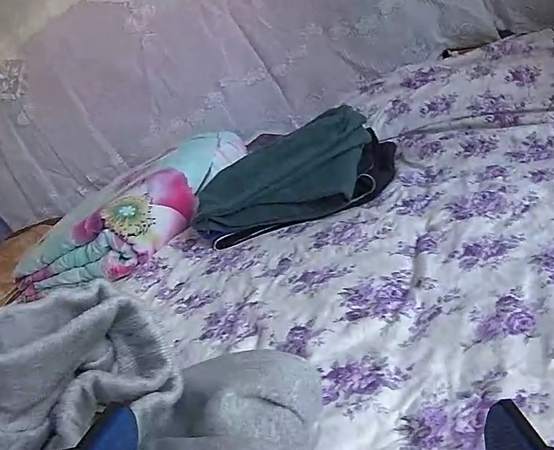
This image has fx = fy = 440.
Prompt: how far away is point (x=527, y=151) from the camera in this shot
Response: Roughly 19.5 in.

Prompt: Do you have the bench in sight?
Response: Nope.

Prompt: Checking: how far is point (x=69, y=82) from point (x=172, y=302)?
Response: Roughly 32.4 in.

